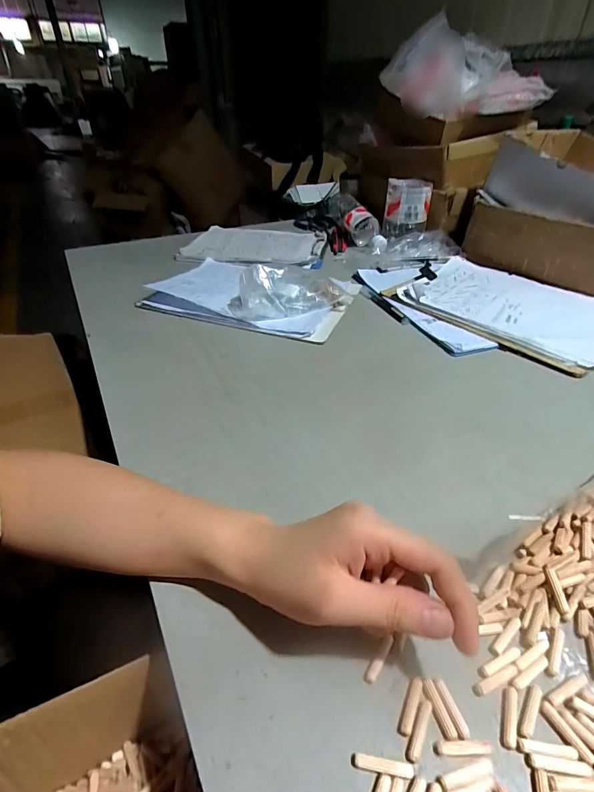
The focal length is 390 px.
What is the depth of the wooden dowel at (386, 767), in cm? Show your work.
Edge pixels: (351, 759), (414, 772)
Physical span ≈ 3.4 cm
Apparent span = √((414 − 351)² + (772 − 759)²) = 64 px
Distance = focal length × physical span ÷ apparent span = 390 × 3.4 ÷ 64 = 20.7 cm
